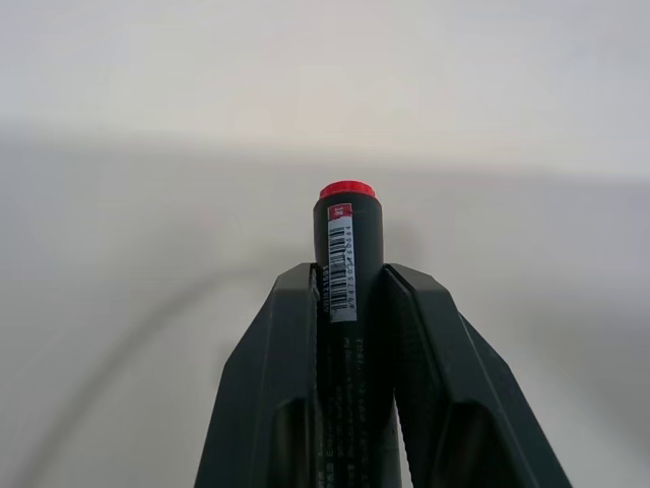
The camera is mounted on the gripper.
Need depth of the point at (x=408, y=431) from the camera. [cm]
7.3 cm
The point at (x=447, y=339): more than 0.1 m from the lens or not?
no
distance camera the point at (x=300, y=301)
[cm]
7.4 cm
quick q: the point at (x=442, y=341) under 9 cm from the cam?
yes
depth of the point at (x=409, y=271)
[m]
0.089 m
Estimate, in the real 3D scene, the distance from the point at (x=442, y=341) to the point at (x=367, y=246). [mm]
35 mm
